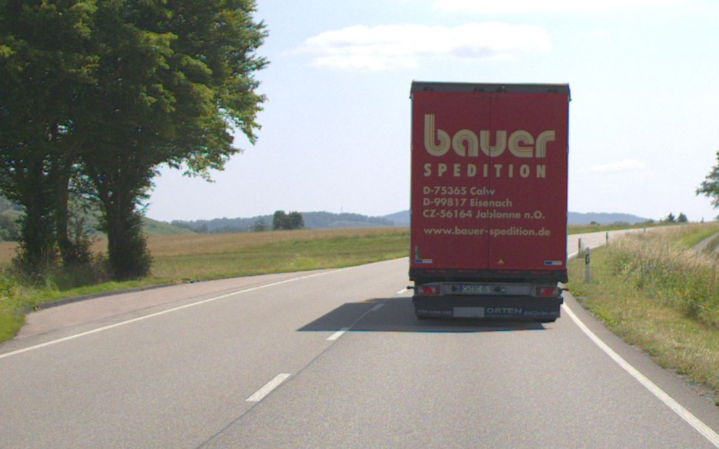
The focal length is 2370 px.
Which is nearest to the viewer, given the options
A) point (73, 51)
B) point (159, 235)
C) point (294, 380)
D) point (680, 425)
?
point (680, 425)

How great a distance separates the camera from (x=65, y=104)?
6578cm

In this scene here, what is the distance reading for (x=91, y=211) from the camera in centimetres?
6873

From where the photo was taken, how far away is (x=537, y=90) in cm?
3730

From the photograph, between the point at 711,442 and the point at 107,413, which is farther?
the point at 107,413

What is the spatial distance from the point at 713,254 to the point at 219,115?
63.6 feet

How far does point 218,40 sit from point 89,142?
521cm

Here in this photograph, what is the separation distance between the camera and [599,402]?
21.5m

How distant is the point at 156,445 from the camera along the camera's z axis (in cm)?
1703

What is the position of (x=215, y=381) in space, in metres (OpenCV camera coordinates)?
(-1.46, 1.58, 24.10)

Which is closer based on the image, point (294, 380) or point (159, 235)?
point (294, 380)

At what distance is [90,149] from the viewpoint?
67.3m

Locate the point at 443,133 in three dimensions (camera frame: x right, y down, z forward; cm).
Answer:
(132, -142, 3741)

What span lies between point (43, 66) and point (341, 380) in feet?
132

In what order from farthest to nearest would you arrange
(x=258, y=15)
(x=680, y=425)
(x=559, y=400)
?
(x=258, y=15), (x=559, y=400), (x=680, y=425)

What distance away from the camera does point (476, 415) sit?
65.7ft

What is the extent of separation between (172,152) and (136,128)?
355 cm

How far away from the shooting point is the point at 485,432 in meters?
18.4

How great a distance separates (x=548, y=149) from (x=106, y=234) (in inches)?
1306

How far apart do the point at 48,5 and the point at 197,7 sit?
573 cm

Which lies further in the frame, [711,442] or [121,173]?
[121,173]

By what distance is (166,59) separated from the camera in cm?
6541

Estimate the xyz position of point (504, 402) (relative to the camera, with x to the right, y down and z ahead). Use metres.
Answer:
(1.31, 1.60, 21.34)
